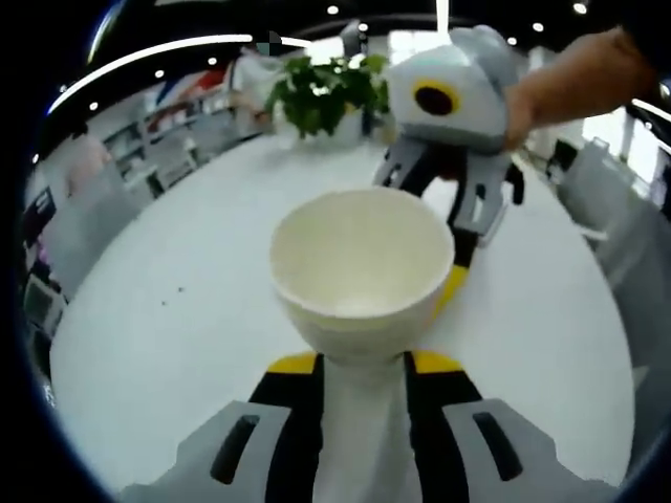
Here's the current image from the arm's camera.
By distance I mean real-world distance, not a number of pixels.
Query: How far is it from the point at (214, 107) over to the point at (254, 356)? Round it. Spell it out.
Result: Five hundred thirty-eight centimetres
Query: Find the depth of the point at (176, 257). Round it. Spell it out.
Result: Twenty-eight centimetres
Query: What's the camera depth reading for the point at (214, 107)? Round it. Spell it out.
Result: Three hundred twenty centimetres
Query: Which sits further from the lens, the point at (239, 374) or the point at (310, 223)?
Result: The point at (239, 374)
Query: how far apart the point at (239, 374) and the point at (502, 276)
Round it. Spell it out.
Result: Twenty-eight centimetres
